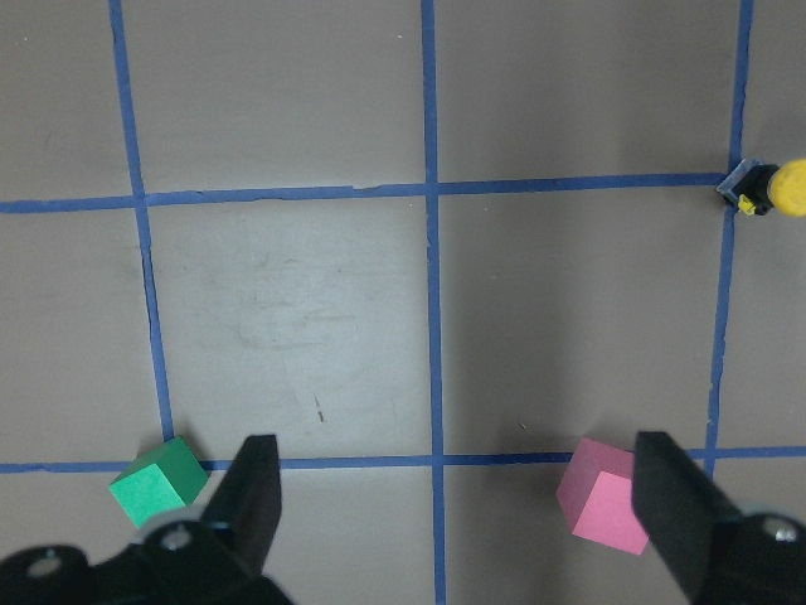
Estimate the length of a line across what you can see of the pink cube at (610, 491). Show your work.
True span ~ 7.7 cm
Edge pixels: (594, 540), (624, 451)
Span in pixels = sqrt((624 - 594)**2 + (540 - 451)**2) = 94 px
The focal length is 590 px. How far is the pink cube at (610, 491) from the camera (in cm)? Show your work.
Distance = focal length * true span / span in pixels = 590 * 7.7 / 94 = 48.3 cm
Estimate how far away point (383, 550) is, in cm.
54.5
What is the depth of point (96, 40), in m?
0.454
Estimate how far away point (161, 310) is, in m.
0.500
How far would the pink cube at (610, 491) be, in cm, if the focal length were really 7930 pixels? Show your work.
Distance = focal length * true span / span in pixels = 7930 * 7.7 / 94 = 649.6 cm
